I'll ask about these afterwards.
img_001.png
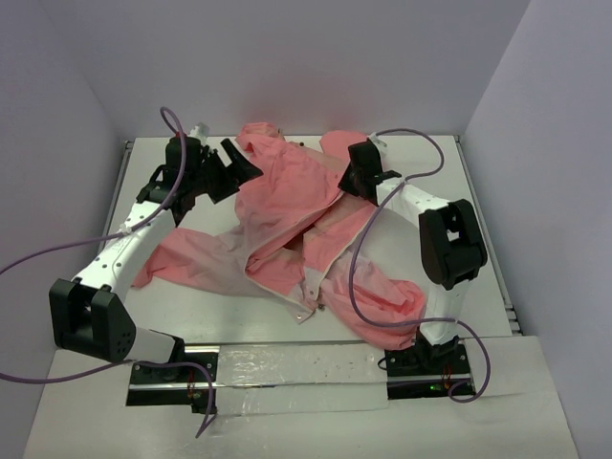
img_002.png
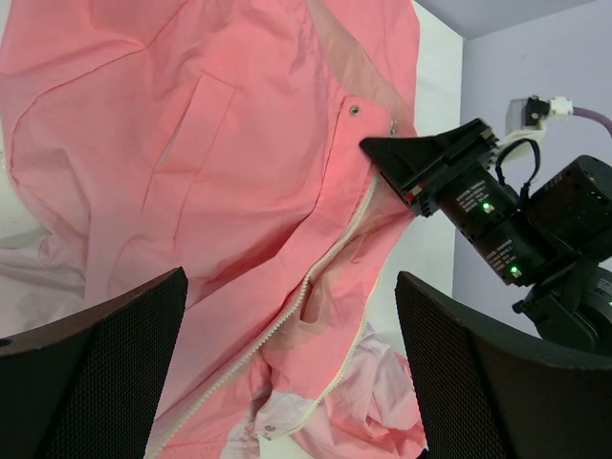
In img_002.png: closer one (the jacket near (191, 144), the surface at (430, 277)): the jacket near (191, 144)
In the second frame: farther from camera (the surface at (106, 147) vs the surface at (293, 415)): the surface at (293, 415)
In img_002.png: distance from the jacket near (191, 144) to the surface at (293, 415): 0.285 metres
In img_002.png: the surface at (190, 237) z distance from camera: 0.294 metres
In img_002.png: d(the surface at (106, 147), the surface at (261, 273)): 0.150 metres
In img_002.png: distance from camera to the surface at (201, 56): 0.310 metres
